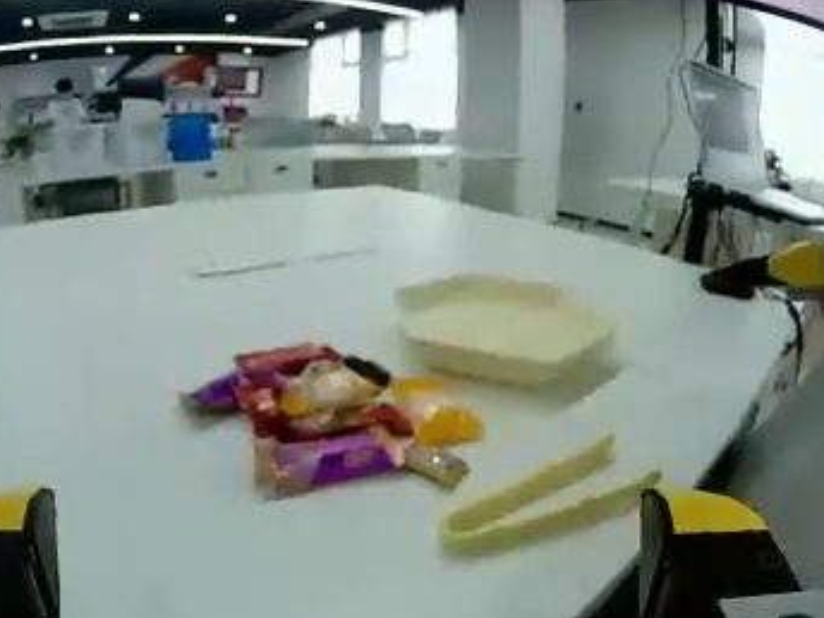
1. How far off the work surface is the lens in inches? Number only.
7.6
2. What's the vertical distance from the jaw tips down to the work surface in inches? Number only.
4.3
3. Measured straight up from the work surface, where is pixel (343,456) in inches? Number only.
0.6
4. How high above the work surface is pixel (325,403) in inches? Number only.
0.6
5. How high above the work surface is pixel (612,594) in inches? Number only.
0.0
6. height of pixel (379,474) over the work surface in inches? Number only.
0.0
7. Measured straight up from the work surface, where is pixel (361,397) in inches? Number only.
0.6
